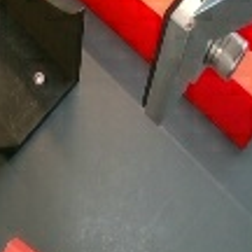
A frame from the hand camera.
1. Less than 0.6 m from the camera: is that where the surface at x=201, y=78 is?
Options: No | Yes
Yes
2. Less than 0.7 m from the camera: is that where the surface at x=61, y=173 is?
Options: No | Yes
Yes
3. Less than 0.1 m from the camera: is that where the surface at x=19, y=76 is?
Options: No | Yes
No
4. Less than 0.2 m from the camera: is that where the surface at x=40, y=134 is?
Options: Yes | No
No
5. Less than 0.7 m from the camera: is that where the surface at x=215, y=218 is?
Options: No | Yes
Yes
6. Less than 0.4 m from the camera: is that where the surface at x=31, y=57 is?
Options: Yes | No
Yes
